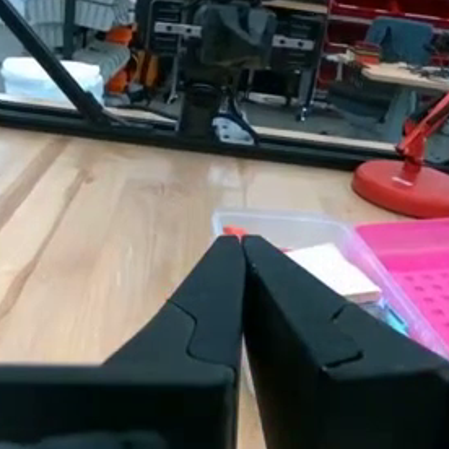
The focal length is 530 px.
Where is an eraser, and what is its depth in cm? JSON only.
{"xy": [322, 261], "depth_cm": 40.5}
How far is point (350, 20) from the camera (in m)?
4.06
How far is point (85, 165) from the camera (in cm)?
65.5
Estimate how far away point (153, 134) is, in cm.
75.1
